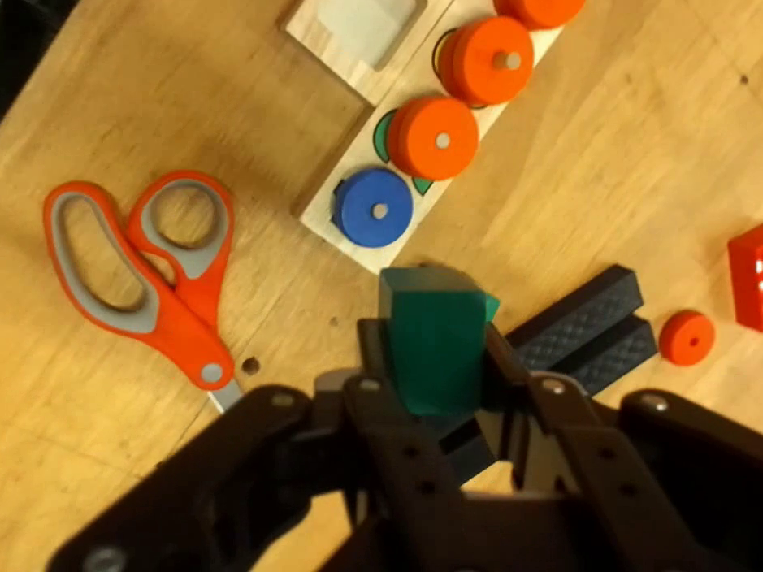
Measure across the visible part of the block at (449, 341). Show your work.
True size ≈ 2.4 cm
Edges: (388, 341), (483, 341)
Apparent size = 483 − 388 = 95 px
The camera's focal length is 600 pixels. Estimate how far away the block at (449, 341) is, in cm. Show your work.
Depth = focal length × true size ÷ apparent size = 600 × 2.4 ÷ 95 = 15.2 cm
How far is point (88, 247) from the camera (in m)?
0.263
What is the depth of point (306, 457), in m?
0.119
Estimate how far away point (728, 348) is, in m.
0.407
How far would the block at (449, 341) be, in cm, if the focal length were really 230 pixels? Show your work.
Depth = focal length × true size ÷ apparent size = 230 × 2.4 ÷ 95 = 5.8 cm
